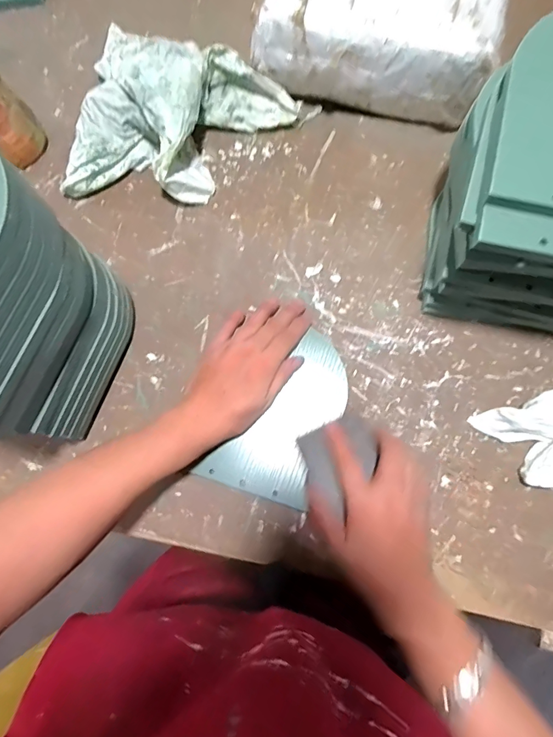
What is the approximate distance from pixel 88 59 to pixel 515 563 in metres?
0.737

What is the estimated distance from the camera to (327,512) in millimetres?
356

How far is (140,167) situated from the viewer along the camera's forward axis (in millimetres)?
472

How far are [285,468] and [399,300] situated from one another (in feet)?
0.693

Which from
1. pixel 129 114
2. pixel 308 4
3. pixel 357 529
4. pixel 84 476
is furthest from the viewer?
pixel 129 114

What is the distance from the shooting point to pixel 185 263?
1.481 feet

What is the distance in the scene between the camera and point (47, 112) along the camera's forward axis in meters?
0.496

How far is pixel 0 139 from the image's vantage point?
0.436 meters

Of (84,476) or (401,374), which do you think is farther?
(401,374)

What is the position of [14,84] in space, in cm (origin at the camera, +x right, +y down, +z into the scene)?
(-32.1, -34.8, 50.4)

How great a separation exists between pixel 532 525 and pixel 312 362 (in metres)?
0.259

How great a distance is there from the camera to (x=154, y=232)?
0.460m

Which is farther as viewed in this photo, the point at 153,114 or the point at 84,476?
the point at 153,114

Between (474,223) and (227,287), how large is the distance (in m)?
0.248

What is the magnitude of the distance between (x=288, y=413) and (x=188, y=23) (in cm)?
51.3

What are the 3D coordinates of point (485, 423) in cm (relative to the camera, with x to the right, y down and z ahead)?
(20.5, 5.3, 40.3)

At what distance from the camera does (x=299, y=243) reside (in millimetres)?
452

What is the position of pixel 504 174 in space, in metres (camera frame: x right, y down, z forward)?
(0.148, -0.126, 0.267)

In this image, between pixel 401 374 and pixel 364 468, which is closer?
pixel 364 468

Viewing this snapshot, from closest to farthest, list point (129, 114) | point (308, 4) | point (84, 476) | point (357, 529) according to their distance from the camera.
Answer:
point (84, 476)
point (357, 529)
point (308, 4)
point (129, 114)

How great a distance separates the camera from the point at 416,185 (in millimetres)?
460

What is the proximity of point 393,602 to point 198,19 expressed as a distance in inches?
26.56

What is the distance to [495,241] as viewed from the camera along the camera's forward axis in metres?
0.275
